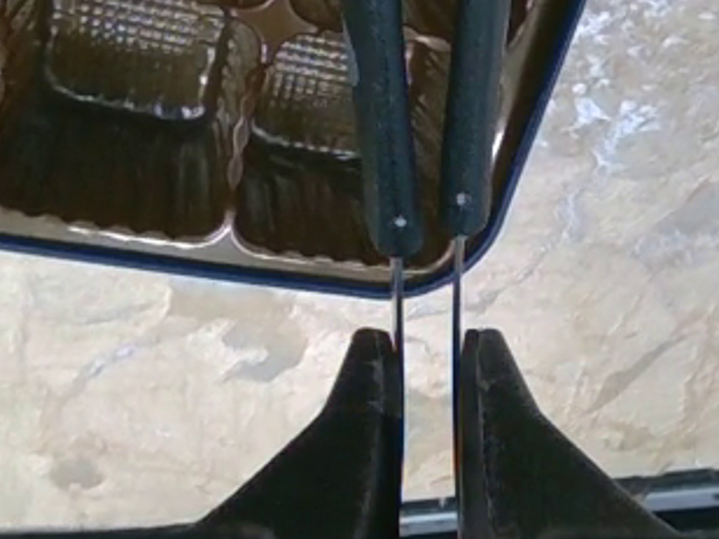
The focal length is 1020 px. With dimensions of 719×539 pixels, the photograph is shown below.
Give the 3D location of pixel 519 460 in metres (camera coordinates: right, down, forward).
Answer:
(0.015, 0.018, 0.094)

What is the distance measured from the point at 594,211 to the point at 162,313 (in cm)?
11.4

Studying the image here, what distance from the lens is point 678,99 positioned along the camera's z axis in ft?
0.81

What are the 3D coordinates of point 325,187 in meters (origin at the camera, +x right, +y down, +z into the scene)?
(-0.007, -0.017, 0.217)

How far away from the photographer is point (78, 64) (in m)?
0.21

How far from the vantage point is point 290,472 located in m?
0.09

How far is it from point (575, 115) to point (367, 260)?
81 millimetres

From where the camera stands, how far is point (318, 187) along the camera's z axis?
0.22 meters

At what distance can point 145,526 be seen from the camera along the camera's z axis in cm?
30.0

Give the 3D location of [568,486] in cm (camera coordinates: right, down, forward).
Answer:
(1.8, 1.9, 8.7)

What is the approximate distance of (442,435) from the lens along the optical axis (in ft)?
0.97

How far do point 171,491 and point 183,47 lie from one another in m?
0.14

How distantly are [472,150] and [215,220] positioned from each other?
71mm

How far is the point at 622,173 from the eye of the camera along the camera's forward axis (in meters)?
0.26

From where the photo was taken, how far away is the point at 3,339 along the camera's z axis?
26.1 centimetres

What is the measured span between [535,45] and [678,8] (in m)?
0.08

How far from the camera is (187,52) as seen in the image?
217mm

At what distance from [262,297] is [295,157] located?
5.3 centimetres
